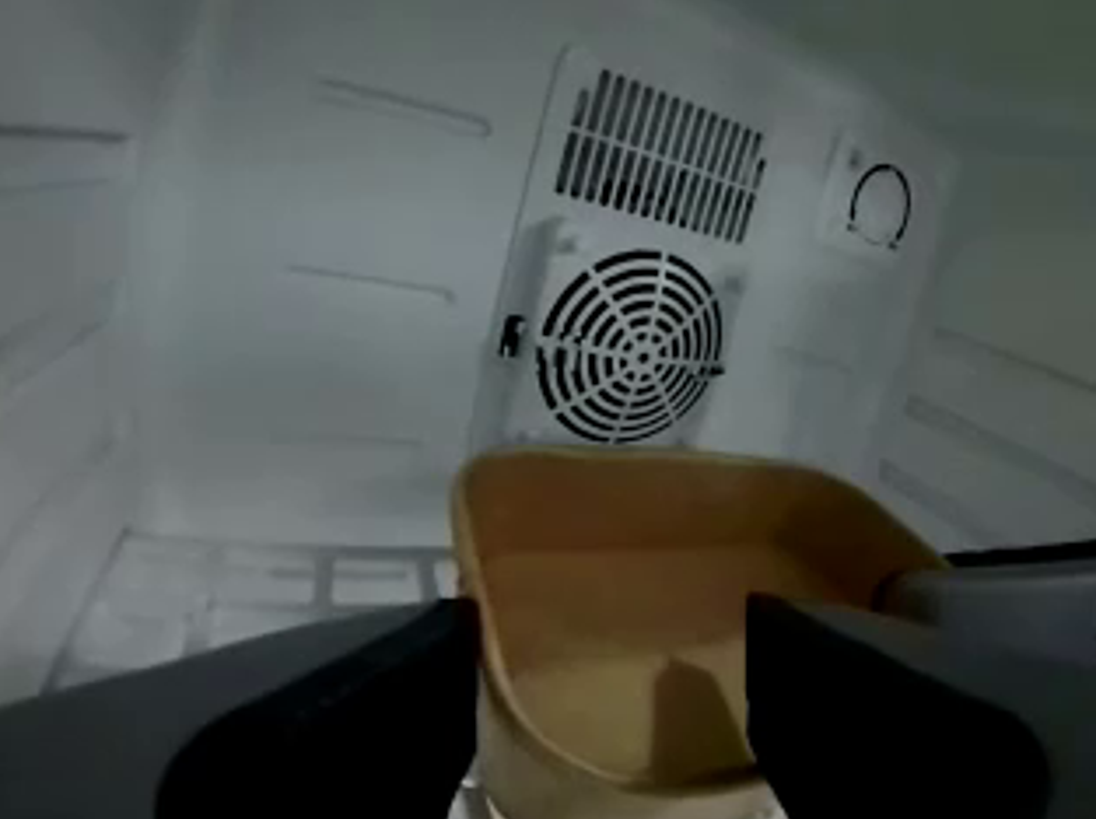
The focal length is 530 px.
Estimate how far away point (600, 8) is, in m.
0.165
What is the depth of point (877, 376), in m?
0.280
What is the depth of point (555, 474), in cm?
13.7
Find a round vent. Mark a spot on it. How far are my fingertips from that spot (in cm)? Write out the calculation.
Where the fingertips would meet: pixel (645, 583), depth ≈ 11.0 cm
Round vent: pixel (635, 334), depth ≈ 19.6 cm
Ahead = object depth - fingertip depth = 19.6 - 11.0 = 8.6 cm
Right of the fingertips ≈ 0.2 cm
Down from the fingertips ≈ -5.6 cm
Straight-line distance = √(ahead² + right² + down²) = √(8.6² + 0.2² + (-5.6)²) = 10.3 cm
